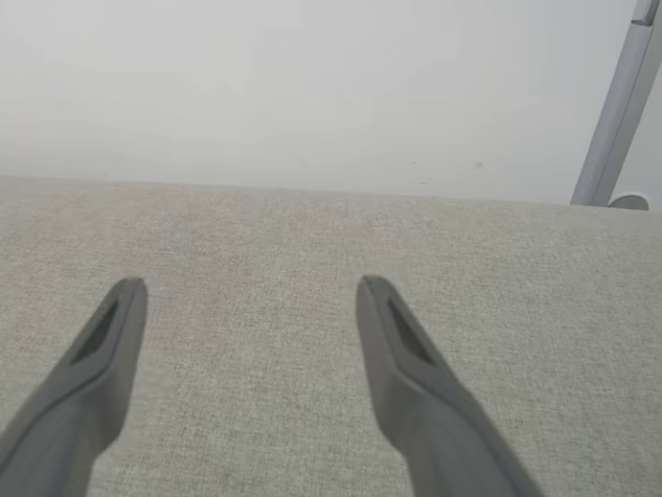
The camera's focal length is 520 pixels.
Okay, pixel <658, 377> versus pixel <294, 96>: which one's closer to the camera? Answer in JSON.
Answer:
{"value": "pixel <658, 377>"}
How far does pixel <649, 175> lie from the point of view of this shot? Use cm. Answer in JSON.
Answer:
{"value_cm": 59.1}
Tell me the distance from the viewpoint to pixel <229, 439>. Use cm. Answer in JSON.
Answer:
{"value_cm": 22.3}
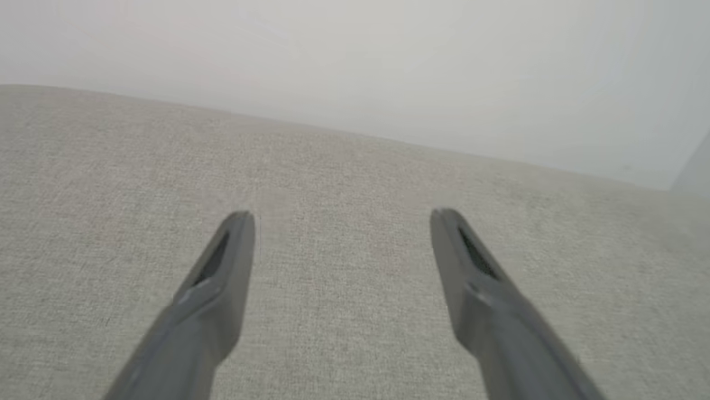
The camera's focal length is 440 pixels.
Okay, pixel <85, 265> versus pixel <418, 114>: which one's closer to the camera? Answer in JSON.
Answer:
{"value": "pixel <85, 265>"}
How far does pixel <594, 168> lie from the point of view of this shot? Use cm. Answer in JSON.
Answer:
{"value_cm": 74.8}
Tell me the distance from the viewpoint to pixel <106, 113>. Use cm. Answer in JSON.
Answer:
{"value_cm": 40.2}
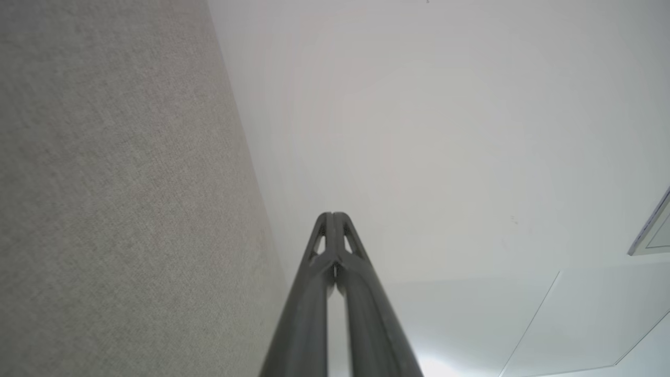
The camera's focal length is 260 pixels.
Okay, pixel <64, 252> versus pixel <174, 45>: which one's closer to the camera? Answer in JSON.
Answer:
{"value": "pixel <64, 252>"}
How far does pixel <80, 148> lie from the point of view of this shot? Use cm. Answer in JSON.
Answer:
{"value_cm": 14.2}
Tell me the distance from the viewpoint to pixel <222, 270>. Use cm. Answer in JSON.
Answer:
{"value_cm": 27.9}
